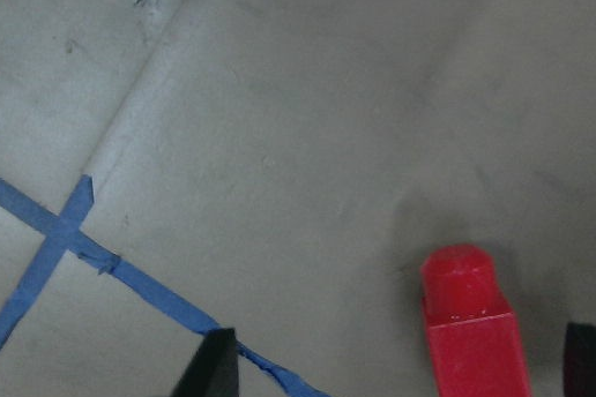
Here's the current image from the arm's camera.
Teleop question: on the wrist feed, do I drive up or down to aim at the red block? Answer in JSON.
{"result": "down"}

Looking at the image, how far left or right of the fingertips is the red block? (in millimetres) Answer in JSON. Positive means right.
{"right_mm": 30}

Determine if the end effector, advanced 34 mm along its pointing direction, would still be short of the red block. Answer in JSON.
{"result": false}

